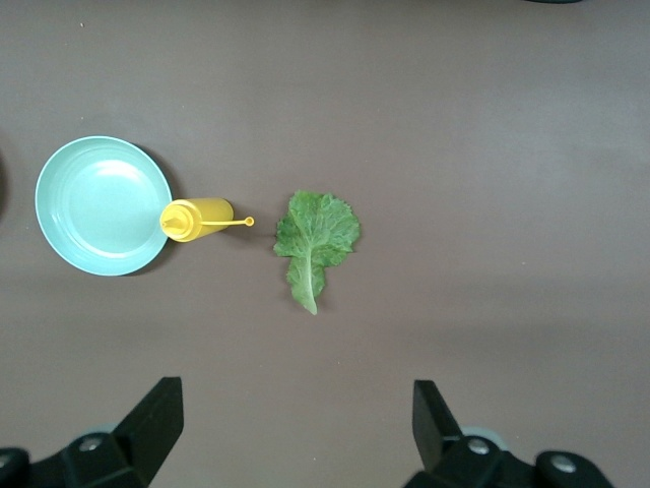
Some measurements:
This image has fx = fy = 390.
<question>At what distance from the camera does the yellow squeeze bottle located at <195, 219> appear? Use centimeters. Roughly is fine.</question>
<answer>43cm</answer>
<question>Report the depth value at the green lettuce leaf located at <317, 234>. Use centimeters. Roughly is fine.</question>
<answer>56cm</answer>
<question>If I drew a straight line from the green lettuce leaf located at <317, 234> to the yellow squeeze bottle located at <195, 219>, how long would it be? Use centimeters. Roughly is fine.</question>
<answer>19cm</answer>
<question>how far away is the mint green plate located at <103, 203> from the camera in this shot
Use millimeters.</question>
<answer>575mm</answer>
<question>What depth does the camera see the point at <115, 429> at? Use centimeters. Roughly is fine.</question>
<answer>11cm</answer>
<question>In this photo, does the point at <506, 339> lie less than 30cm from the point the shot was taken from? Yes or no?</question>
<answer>no</answer>
